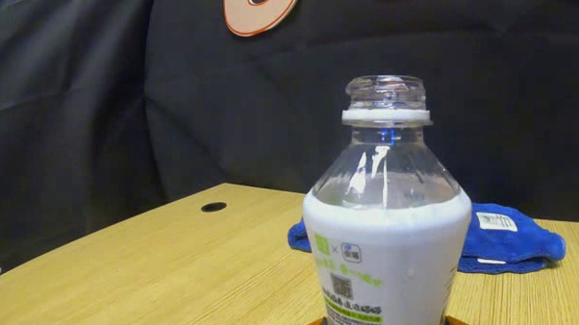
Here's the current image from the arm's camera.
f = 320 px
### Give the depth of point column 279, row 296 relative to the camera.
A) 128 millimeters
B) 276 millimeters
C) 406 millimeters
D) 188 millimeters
B)

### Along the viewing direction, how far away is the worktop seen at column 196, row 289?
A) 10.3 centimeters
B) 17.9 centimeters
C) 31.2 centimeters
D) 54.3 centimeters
C)

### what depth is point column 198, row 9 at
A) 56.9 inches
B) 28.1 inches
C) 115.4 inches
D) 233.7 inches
B)

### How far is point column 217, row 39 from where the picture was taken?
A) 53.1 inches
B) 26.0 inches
B)

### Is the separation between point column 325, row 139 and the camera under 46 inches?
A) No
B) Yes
B)

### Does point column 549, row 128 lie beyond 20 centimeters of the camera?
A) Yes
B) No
A)

